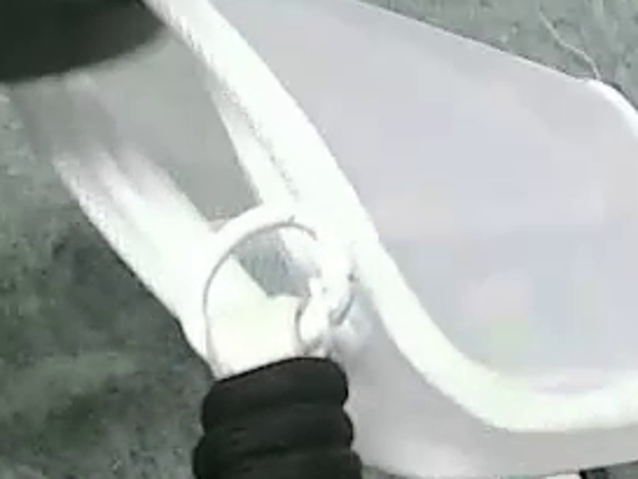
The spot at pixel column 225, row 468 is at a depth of 0.124 m.
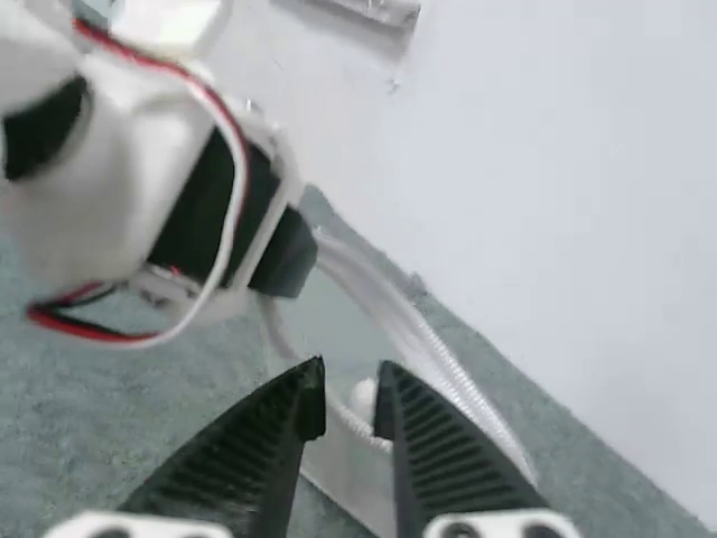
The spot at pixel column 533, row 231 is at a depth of 0.489 m.
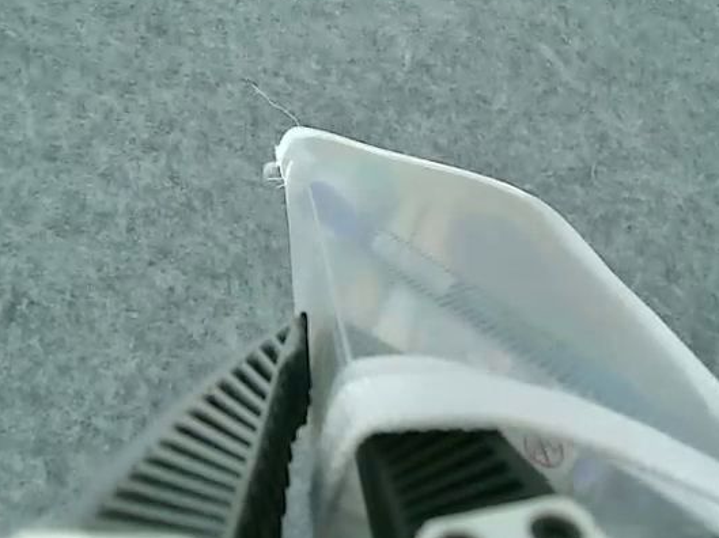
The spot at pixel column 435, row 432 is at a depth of 0.097 m.
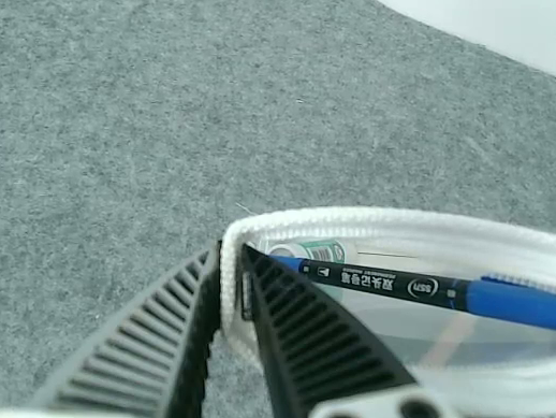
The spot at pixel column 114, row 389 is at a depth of 0.085 m.
